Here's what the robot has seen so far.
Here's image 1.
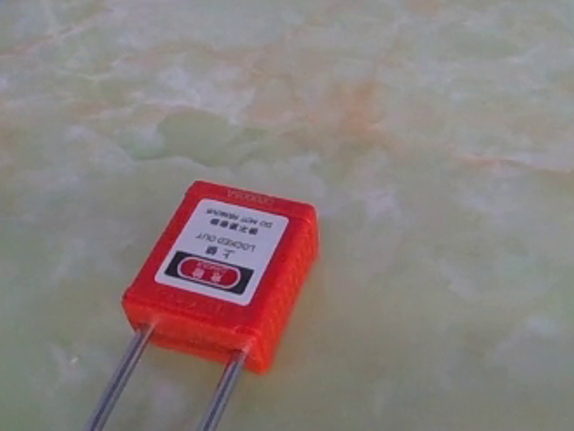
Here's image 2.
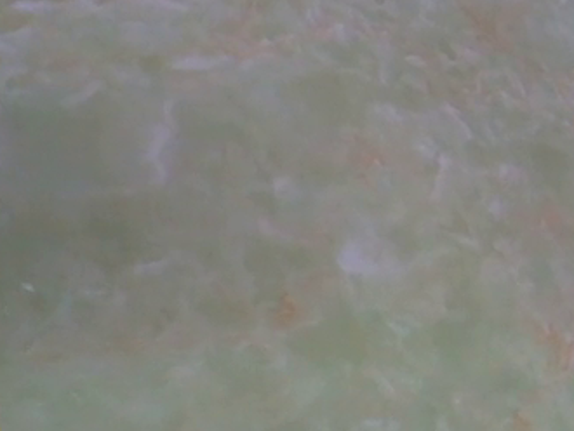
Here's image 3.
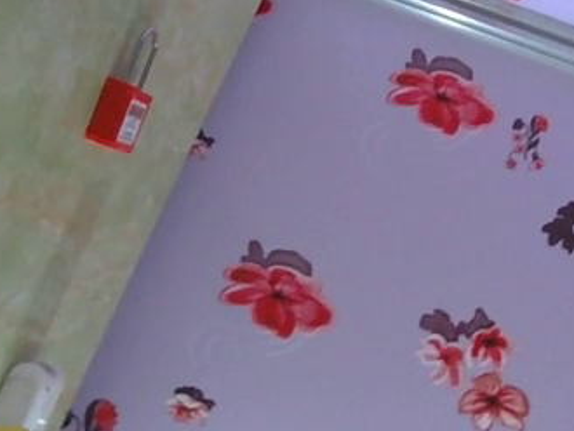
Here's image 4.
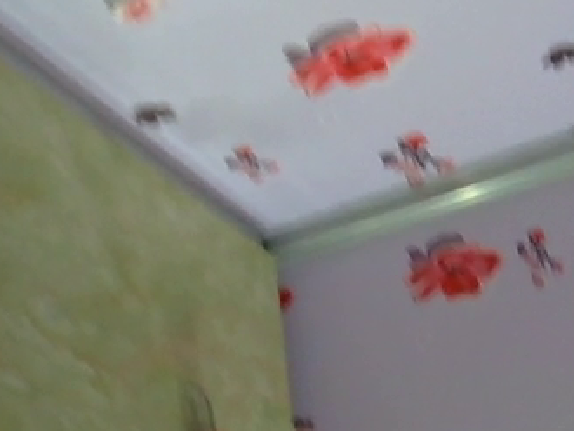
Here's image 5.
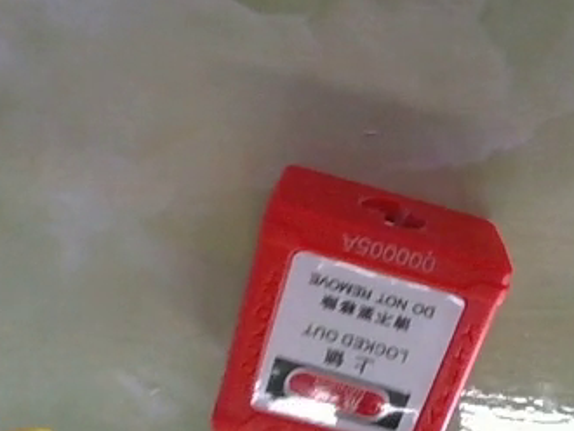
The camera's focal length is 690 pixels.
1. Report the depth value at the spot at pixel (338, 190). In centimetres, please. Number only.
11.2
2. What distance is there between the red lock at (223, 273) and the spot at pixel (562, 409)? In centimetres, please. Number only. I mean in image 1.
9.3
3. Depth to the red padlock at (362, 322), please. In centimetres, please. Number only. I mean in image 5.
10.6
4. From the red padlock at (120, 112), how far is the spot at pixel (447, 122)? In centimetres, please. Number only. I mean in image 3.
38.7
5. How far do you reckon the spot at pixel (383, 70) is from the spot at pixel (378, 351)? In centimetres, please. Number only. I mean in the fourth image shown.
35.5
